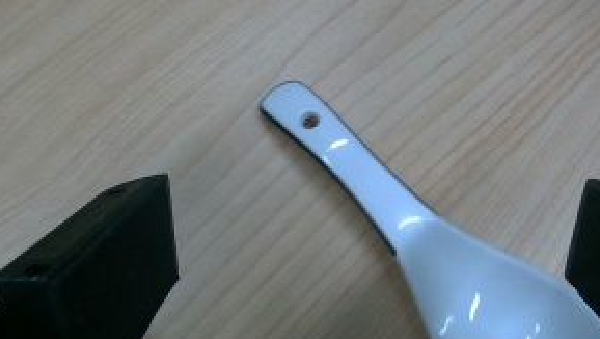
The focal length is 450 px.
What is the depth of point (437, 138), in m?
0.157
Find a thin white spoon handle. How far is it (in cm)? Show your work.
Position in the image: (295, 107)
Edge pixels: (275, 90), (408, 225)
Span in the image = sqrt((408 - 275)**2 + (225 - 90)**2) = 190 px
Physical span ~ 6.3 cm
Distance = focal length * physical span / span in the image = 450 * 6.3 / 190 = 14.9 cm
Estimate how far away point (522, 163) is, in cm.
15.7
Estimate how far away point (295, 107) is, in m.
0.147
